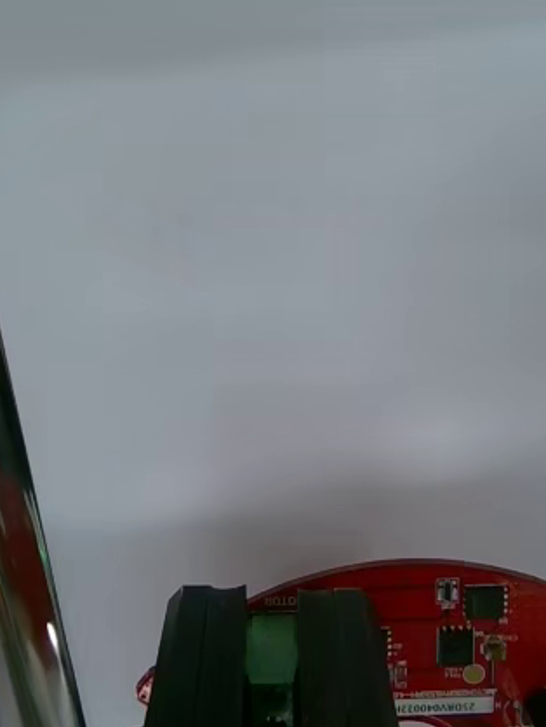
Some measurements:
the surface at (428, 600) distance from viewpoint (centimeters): 12.5
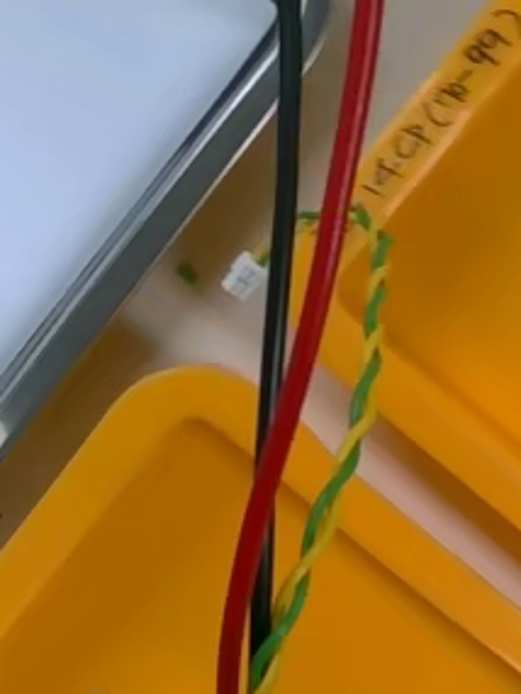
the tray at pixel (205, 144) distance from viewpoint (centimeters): 30.2
